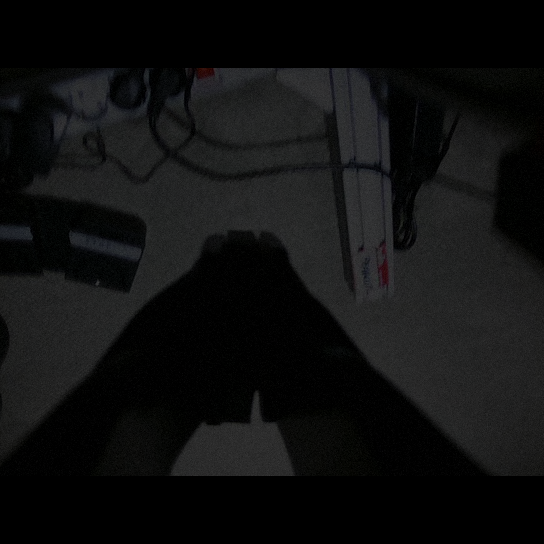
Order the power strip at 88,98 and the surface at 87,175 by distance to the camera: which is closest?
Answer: The power strip at 88,98.
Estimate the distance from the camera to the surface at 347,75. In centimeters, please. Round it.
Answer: 42 cm.
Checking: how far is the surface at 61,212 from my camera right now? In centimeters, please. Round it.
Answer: 50 cm.
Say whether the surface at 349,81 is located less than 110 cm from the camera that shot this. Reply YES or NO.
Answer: YES.
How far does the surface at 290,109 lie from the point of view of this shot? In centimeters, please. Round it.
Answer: 48 cm.
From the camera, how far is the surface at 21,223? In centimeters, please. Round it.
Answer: 48 cm.
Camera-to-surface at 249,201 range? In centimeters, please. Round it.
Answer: 55 cm.
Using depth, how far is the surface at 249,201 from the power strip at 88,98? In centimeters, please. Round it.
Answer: 23 cm.
